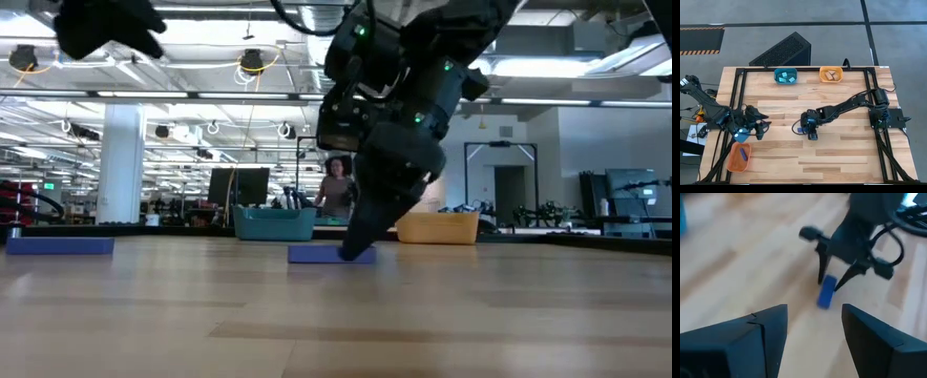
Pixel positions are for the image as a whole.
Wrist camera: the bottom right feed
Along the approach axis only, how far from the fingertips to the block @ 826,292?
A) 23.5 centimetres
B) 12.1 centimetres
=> A
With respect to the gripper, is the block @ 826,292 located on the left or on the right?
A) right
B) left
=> A
